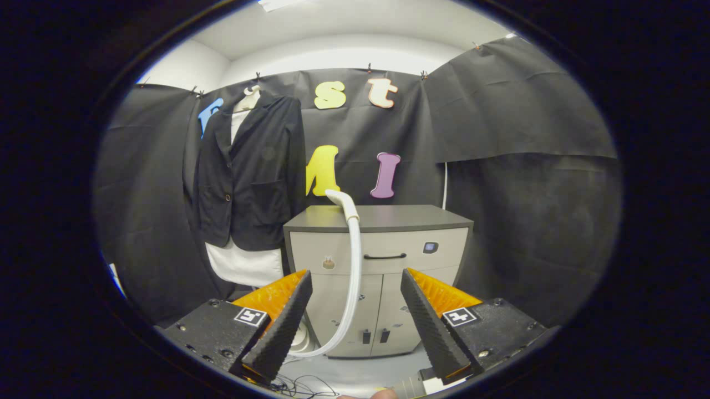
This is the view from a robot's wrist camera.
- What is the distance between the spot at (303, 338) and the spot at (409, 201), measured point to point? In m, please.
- 1.016 m.
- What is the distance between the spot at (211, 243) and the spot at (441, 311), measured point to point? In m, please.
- 0.704 m.
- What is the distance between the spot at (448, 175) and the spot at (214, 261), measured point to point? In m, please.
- 1.236 m.
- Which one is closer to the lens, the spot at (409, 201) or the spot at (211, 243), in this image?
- The spot at (211, 243).
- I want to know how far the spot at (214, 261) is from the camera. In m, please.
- 0.485 m.
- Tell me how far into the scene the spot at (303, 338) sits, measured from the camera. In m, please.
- 0.567 m.
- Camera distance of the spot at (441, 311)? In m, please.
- 0.077 m.
